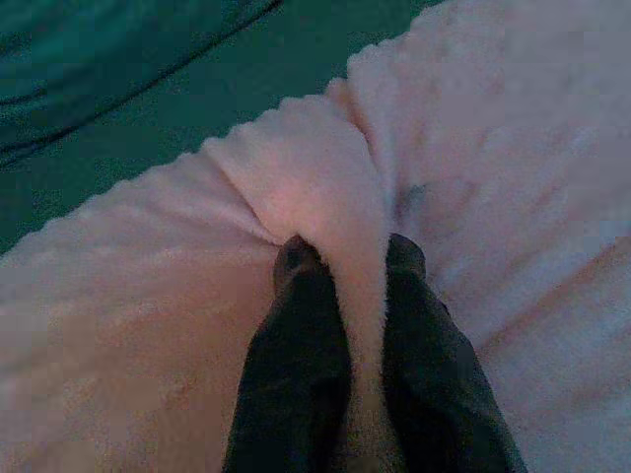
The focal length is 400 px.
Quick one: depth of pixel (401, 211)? approx. 10.4 cm
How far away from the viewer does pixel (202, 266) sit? approx. 10.6 cm
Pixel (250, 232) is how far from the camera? approx. 11.0 cm
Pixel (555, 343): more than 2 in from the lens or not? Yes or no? yes
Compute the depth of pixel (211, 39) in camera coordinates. approx. 34.6 cm
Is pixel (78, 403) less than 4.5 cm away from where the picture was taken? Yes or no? no
